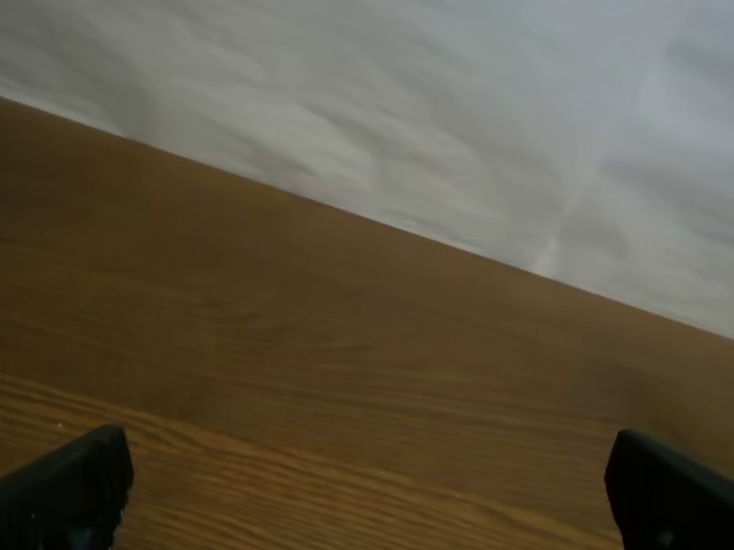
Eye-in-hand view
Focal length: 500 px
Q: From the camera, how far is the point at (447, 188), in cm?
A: 63.8 centimeters
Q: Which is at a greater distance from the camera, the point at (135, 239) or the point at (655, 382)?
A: the point at (655, 382)
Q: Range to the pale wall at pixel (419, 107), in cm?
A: 58.9 centimeters
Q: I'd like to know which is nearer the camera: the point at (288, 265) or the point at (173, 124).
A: the point at (288, 265)
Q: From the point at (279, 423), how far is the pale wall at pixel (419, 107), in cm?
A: 41.7 centimeters
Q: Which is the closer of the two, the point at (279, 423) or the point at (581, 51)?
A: the point at (279, 423)
